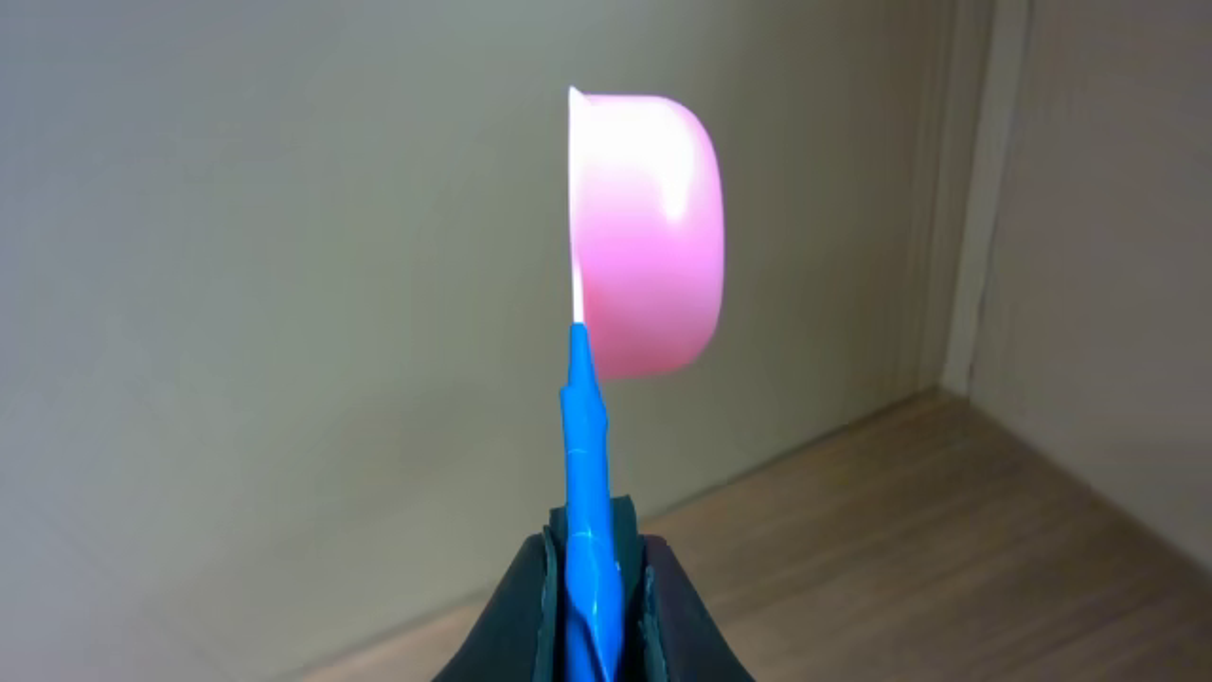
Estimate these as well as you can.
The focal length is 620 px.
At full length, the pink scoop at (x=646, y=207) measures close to 64 mm.
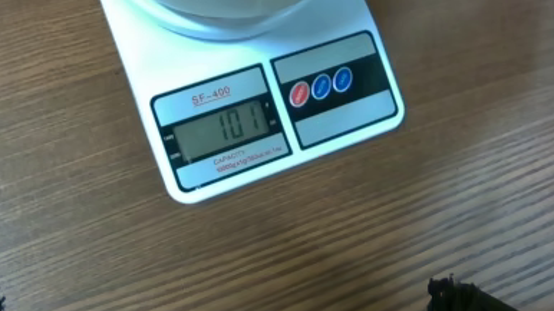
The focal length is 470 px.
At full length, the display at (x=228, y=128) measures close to 51 mm.
